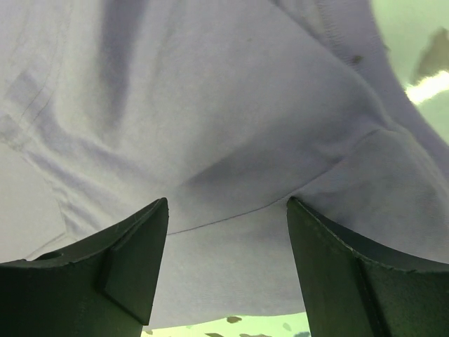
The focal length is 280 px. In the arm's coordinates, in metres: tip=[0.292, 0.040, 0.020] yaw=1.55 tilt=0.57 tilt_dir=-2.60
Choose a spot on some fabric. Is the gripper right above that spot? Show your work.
Fabric: pixel (229, 108)
Going straight down, the gripper lands at: (235, 195)
Error right in the image ~ -0.002 m
Error up in the image ~ 0.050 m
Image right, in the arm's axes = (cos(yaw), sin(yaw)) = (cos(1.55), sin(1.55)) = (0.021, 1.000)
Image up, in the arm's axes = (-sin(yaw), cos(yaw)) = (-1.000, 0.021)
Move = error right * image right + error up * image up = -0.002 * (0.021, 1.000) + 0.050 * (-1.000, 0.021) = (-0.050, -0.001) m
Goal = tip + move = (0.292, 0.040) + (-0.050, -0.001) = (0.242, 0.039) m
Distance to move = sqrt((-0.050)**2 + (-0.001)**2) = 0.050 m
Lined up (within 0.02 m)? 0.050 >= 0.02, so no
